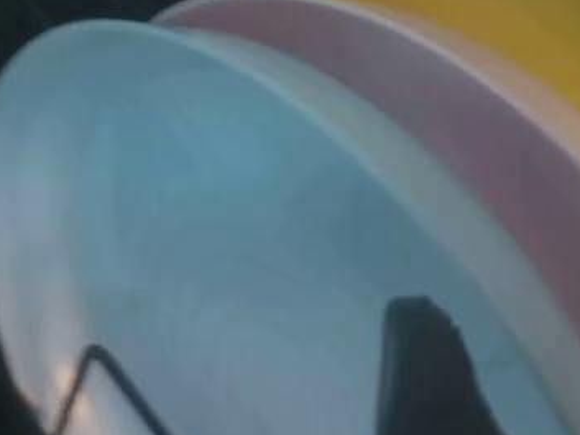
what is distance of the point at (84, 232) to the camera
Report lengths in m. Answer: 0.234 m
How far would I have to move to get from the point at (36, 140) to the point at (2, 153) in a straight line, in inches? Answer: 0.4 in
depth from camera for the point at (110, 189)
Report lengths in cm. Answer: 22.1 cm
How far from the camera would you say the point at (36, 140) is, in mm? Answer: 221 mm
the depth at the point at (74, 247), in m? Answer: 0.238 m
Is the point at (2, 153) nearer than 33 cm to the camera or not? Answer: yes
